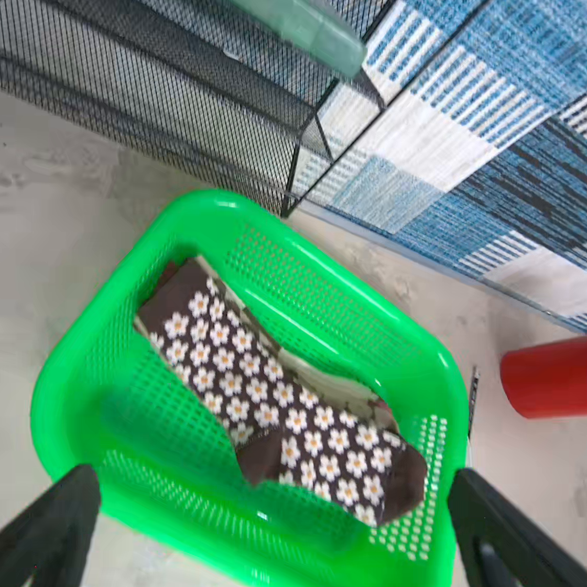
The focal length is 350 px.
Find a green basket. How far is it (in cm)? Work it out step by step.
Position in the image: (117, 416)
Opposite edges: (197, 557), (370, 288)
Size in the image = √((370 - 197)² + (557 - 288)²) = 320 px
Physical size ≈ 26.5 cm
Distance from the camera = focal length · physical size / size in the image = 350 · 26.5 / 320 = 29.0 cm
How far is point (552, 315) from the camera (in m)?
0.696
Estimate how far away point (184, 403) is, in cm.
34.8
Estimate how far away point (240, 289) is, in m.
0.415
